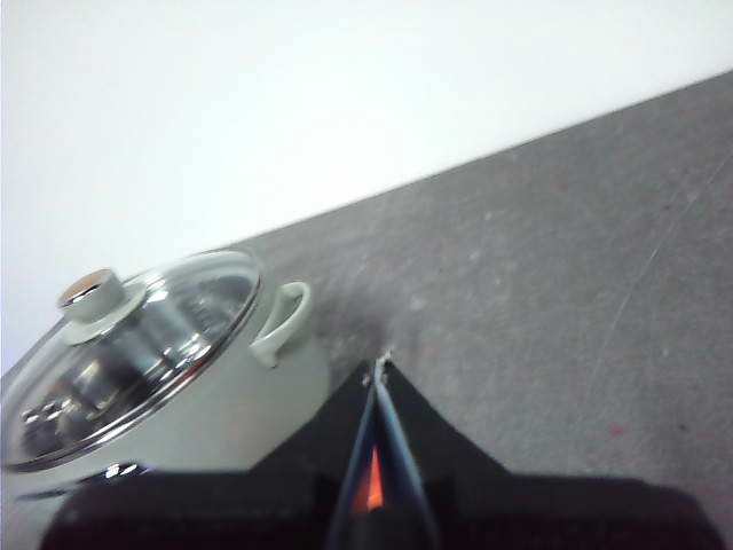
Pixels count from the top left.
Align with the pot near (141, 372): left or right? left
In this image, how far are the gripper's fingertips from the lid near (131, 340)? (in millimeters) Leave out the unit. 353
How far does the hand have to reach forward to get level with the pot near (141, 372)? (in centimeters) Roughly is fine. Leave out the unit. 26
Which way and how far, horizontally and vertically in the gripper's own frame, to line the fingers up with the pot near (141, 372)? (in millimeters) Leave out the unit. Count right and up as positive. -196, -164
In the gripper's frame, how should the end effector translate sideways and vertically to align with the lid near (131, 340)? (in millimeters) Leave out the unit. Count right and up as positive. -199, -132
